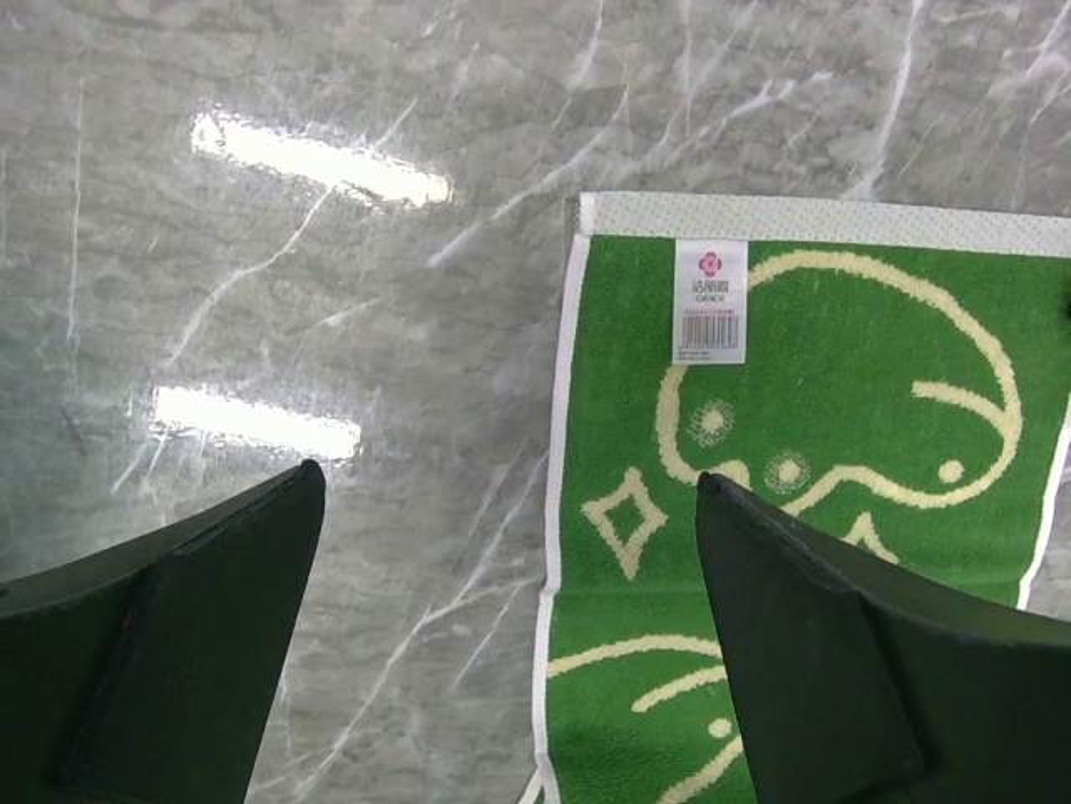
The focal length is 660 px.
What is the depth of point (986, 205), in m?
0.270
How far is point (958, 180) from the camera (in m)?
0.266
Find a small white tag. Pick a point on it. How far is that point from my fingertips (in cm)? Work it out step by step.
Where the fingertips would meet: pixel (507, 484), depth ≈ 14.9 cm
Small white tag: pixel (712, 267), depth ≈ 26.0 cm
Ahead = object depth - fingertip depth = 26.0 - 14.9 = 11.1 cm
Right of the fingertips ≈ 7.7 cm
Down from the fingertips ≈ -7.3 cm
Straight-line distance = sqrt(ahead^2 + right^2 + down^2) = sqrt(11.1^2 + 7.7^2 + (-7.3)^2) = 15.4 cm
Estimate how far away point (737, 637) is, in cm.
11.9
